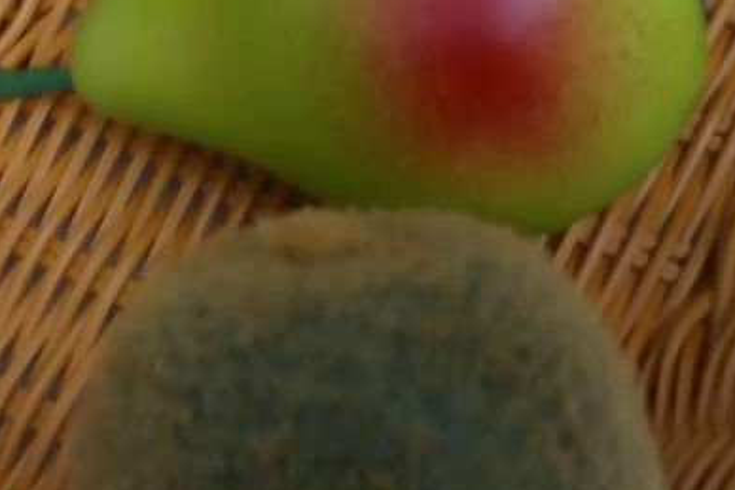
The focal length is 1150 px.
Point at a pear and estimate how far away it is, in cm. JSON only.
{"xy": [463, 29], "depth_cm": 14.9}
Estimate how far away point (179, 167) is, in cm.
20.1
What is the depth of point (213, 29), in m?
0.166
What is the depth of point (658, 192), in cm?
19.8
